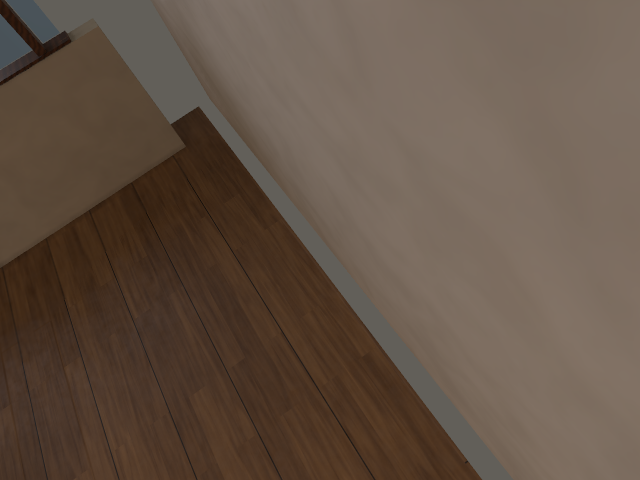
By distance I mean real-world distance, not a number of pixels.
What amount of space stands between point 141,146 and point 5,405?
2126 millimetres

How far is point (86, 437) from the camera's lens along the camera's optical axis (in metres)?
3.04

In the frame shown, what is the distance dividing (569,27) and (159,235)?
3647 mm

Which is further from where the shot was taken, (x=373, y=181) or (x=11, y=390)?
(x=11, y=390)

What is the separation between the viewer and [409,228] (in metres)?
1.25

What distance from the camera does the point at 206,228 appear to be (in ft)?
12.04

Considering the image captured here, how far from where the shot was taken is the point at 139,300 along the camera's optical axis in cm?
348.8

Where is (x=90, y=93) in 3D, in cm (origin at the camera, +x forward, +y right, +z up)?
(349.2, -164.8, 105.2)

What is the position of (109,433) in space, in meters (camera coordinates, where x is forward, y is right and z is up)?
(3.018, -1.307, -1.201)

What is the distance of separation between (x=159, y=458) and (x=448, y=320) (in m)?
2.17

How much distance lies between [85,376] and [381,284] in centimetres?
225.3

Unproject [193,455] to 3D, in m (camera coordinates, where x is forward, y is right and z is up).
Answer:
(2.809, -0.731, -1.245)

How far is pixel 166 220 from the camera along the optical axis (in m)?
3.82

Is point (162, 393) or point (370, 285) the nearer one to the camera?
point (370, 285)

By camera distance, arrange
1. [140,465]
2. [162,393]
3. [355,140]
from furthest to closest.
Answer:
[162,393]
[140,465]
[355,140]

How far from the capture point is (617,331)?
0.66 meters

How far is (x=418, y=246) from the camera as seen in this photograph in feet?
4.20

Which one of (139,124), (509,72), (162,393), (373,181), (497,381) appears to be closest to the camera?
(509,72)

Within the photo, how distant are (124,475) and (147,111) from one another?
2.58 metres

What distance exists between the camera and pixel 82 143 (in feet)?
12.16

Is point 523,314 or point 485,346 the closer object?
point 523,314

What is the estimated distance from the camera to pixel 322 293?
3.13 meters

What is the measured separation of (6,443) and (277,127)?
2.81 metres
